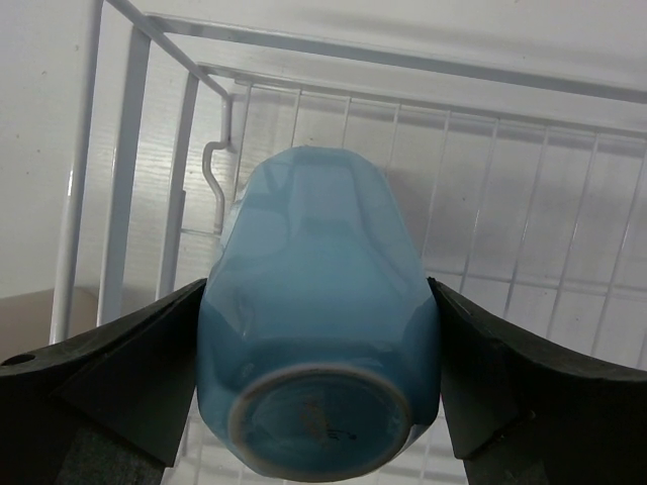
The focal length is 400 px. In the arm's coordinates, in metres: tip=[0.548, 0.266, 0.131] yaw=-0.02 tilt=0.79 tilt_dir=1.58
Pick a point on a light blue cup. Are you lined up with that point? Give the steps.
Light blue cup: at (314, 262)
Where the gripper would land if lowered straight down: (317, 289)
Gap right in the picture ≈ 0.002 m
Gap up in the picture ≈ 0.016 m
Picture right, in the arm's axes = (cos(yaw), sin(yaw)) = (cos(-0.02), sin(-0.02)) = (1.000, -0.020)
Picture up, in the arm's axes = (-sin(yaw), cos(yaw)) = (0.020, 1.000)
Move = gap right × picture right + gap up × picture up = 0.002 × (1.000, -0.020) + 0.016 × (0.020, 1.000) = (0.002, 0.016) m
Target = tip + move = (0.548, 0.266) + (0.002, 0.016) = (0.550, 0.282) m
Length of the move = √(0.002² + 0.016²) = 0.016 m
Lined up (within 0.02 m)? 0.016 < 0.02, so yes
